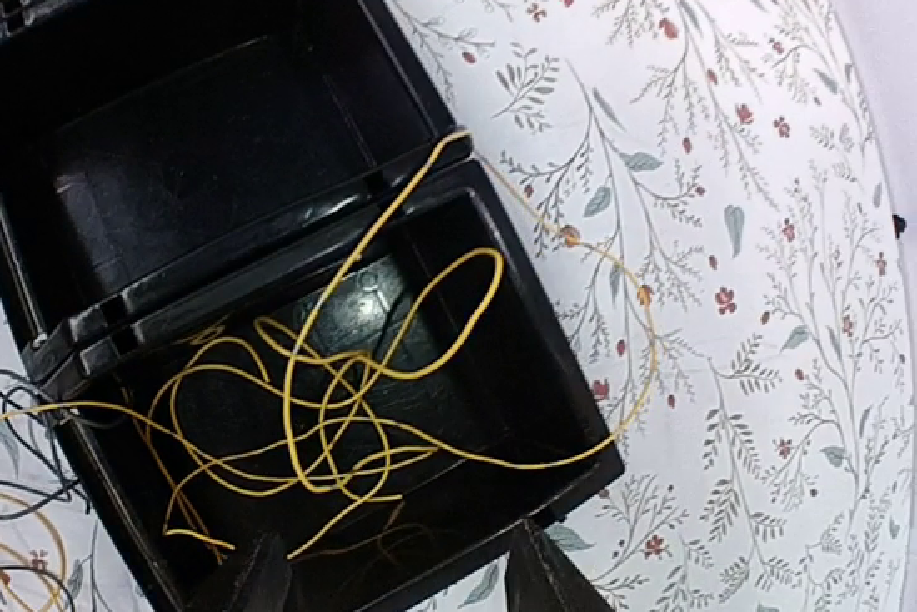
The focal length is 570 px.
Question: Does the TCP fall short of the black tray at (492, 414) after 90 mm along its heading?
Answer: yes

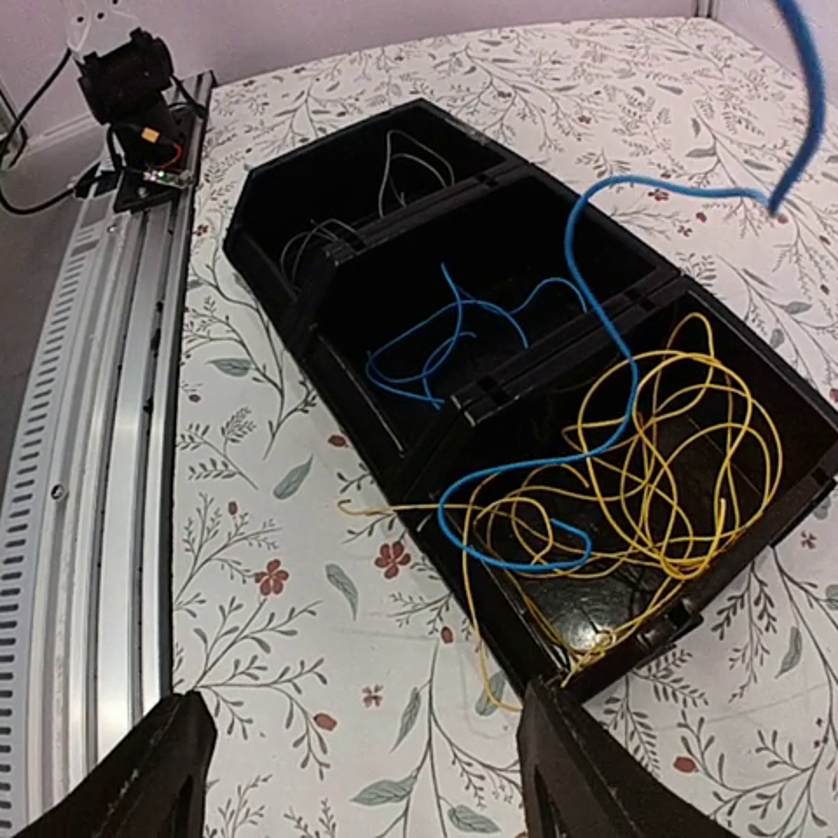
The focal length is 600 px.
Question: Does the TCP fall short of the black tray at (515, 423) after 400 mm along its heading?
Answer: no

